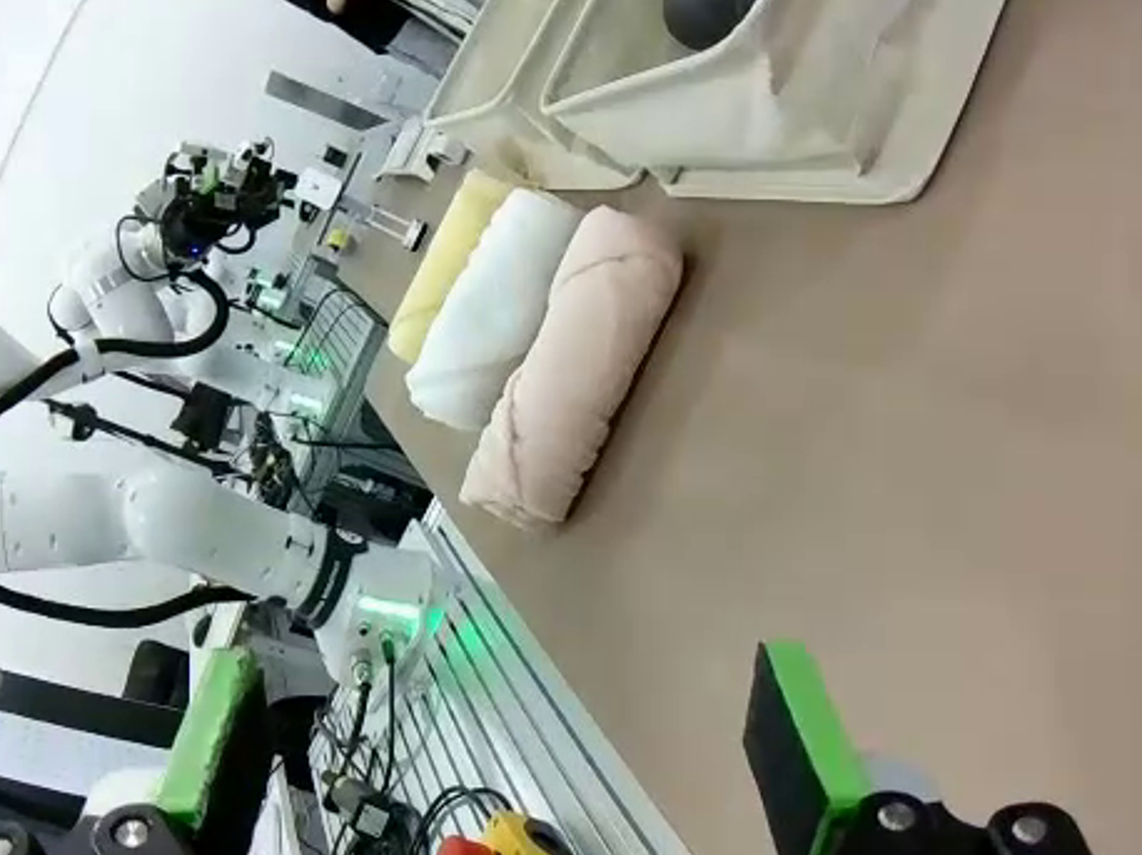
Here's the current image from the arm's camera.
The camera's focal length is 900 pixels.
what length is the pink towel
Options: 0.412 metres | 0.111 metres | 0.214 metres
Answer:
0.214 metres
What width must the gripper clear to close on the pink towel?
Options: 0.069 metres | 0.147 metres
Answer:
0.069 metres
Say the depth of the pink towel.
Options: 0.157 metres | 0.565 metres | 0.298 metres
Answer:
0.565 metres
